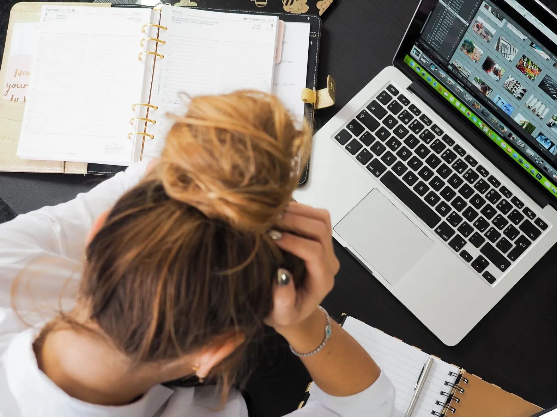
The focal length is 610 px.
18cm of clearance, enough for the planner page near (85, 84)?
yes
Determine the length of the laptop keyboard. Measure in centimetres. Tell me briefly.
In the real world, the longest dimension of the laptop keyboard is about 27.9cm.
Looking at this picture, how long is the black keyboard key near (410, 199) in centimetres? Tell me briefly.
The actual length of the black keyboard key near (410, 199) is close to 9.4cm.
Determine the length of the planner page near (85, 84). Measure in centimetres. Tell me briefly.
Tip to tip, the planner page near (85, 84) measures about 19.9cm.
